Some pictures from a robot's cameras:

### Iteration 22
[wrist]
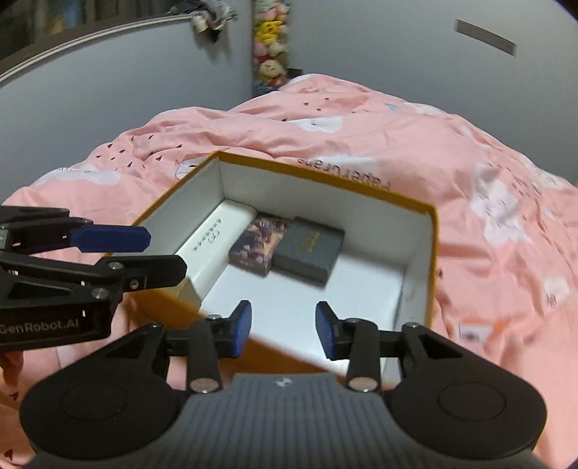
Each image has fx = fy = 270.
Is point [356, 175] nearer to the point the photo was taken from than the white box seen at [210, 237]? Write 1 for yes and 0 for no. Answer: 0

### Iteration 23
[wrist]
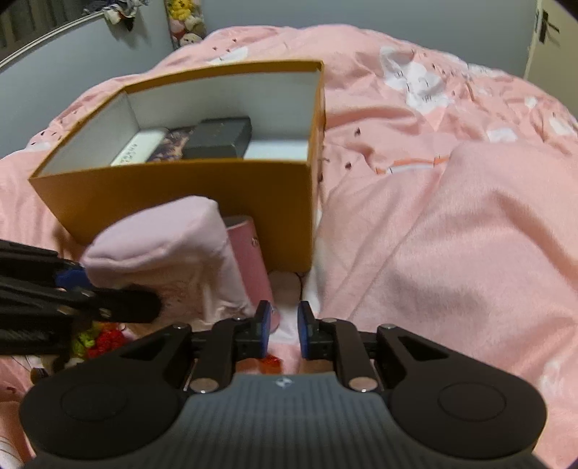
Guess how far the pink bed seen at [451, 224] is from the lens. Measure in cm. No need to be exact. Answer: 14 cm.
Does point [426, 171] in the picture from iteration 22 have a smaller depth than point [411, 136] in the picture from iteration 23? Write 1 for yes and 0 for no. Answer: 0
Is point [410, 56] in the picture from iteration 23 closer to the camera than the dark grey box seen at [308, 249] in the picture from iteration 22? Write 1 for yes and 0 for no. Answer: 0

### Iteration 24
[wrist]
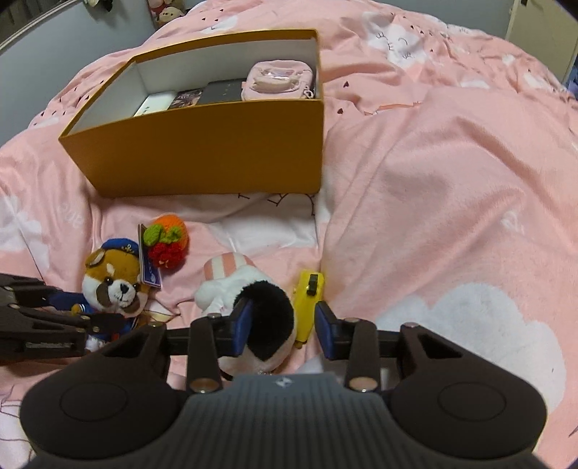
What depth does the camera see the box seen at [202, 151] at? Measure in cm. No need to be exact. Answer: 24 cm.
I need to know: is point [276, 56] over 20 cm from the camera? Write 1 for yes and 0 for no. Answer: 1
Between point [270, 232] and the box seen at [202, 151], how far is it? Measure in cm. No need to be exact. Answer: 11 cm.

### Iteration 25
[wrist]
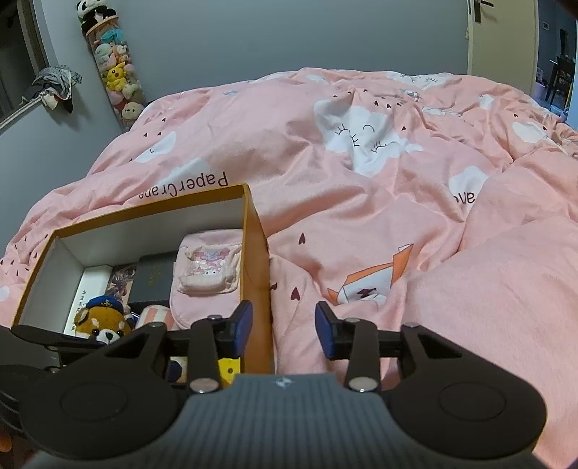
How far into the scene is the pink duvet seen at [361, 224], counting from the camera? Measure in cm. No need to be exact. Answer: 32 cm.
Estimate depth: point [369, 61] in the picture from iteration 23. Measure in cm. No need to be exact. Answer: 38 cm.
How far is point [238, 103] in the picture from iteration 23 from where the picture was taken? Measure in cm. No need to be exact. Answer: 32 cm.
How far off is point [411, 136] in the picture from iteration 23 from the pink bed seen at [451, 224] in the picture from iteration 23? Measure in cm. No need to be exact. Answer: 24 cm.
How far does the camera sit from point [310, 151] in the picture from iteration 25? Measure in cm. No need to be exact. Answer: 39 cm.
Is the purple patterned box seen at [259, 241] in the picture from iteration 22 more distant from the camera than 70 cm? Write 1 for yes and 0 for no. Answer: 0
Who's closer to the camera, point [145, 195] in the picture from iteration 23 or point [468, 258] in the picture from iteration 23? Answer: Point [468, 258] in the picture from iteration 23.
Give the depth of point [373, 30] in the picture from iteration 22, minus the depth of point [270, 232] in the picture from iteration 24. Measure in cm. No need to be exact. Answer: 95 cm.
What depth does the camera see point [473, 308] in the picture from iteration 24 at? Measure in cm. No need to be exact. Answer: 9 cm.
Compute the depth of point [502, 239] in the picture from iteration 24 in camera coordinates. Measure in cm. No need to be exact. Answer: 11 cm.
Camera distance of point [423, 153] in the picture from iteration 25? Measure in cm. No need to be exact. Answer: 40 cm.
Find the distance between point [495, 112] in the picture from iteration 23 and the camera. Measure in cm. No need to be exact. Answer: 41 cm.
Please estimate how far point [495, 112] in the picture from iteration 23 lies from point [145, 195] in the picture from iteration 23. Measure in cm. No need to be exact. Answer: 67 cm.
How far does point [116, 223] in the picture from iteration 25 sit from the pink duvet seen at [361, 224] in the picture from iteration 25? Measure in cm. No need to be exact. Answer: 30 cm.
